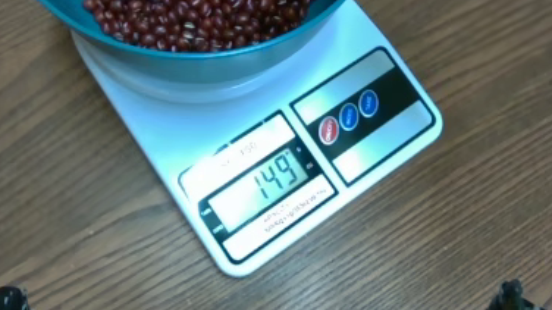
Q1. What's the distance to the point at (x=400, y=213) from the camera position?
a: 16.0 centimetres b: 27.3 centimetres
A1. b

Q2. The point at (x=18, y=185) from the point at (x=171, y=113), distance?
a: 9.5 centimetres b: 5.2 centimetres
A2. a

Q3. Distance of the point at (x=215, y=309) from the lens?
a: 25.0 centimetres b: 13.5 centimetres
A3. a

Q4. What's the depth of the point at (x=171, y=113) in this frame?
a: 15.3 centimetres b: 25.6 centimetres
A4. b

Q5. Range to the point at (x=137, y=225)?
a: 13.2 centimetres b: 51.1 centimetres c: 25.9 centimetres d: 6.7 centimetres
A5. c

